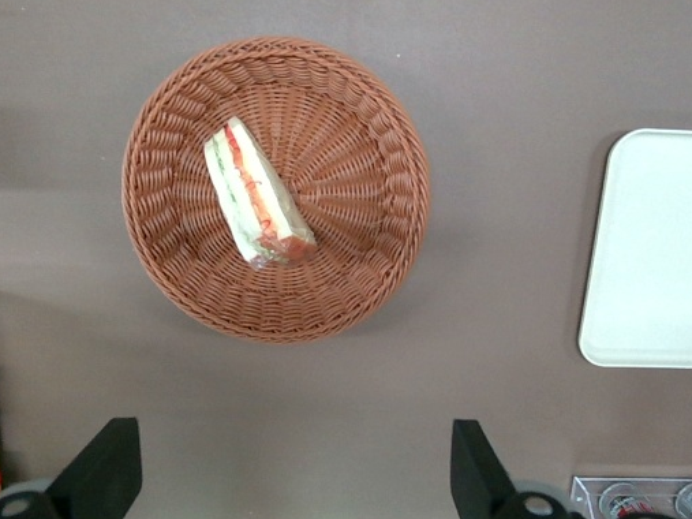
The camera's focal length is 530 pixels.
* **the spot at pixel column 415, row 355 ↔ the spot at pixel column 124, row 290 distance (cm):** 33.4
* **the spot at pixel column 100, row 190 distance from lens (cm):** 55.1
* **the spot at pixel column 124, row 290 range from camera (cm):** 57.9
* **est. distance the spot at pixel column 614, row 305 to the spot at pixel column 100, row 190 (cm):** 57.7
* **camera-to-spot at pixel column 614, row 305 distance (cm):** 59.8
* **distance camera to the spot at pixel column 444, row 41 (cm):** 52.2
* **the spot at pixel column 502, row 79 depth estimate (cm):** 53.3
